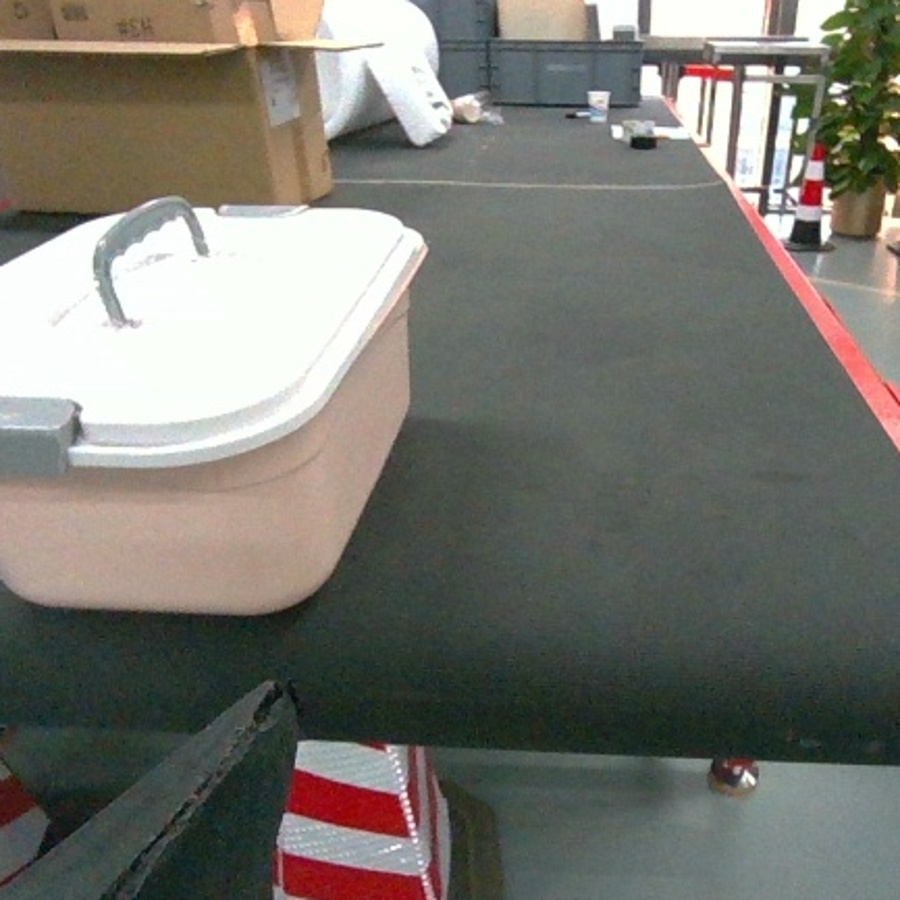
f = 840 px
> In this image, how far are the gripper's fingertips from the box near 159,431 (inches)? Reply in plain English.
The gap is 12.0 inches.
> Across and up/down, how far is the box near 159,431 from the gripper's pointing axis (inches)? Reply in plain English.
The gripper should go 7.0 inches left and 2.8 inches down.
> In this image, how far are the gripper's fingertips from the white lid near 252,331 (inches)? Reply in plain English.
The gap is 14.7 inches.
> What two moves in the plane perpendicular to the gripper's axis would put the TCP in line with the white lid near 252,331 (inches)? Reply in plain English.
You'd move 6.6 inches left and 2.3 inches down.
